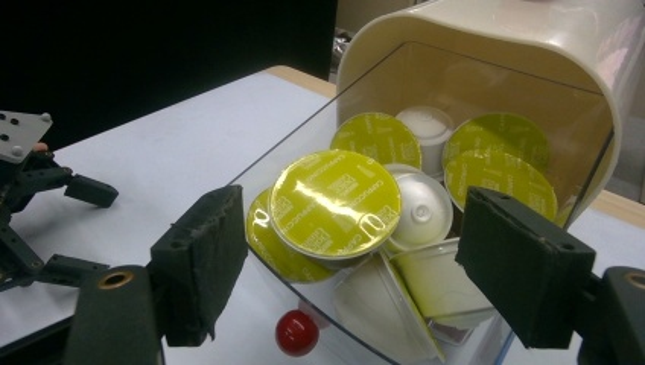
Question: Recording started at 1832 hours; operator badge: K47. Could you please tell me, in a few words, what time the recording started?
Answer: At 1832 hours

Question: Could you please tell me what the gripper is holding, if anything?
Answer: The gripper is not holding anything; its jaws are open.

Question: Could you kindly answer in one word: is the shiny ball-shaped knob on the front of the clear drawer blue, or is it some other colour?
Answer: Red

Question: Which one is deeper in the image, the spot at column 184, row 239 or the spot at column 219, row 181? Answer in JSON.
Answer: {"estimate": "spot at column 219, row 181"}

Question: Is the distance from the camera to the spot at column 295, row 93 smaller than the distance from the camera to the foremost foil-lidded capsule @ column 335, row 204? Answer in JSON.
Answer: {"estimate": false}

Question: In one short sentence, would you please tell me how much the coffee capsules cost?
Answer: I'm afraid the photo can't tell me the price of the capsules.

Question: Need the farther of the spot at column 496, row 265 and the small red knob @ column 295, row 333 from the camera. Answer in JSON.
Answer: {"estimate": "small red knob @ column 295, row 333"}

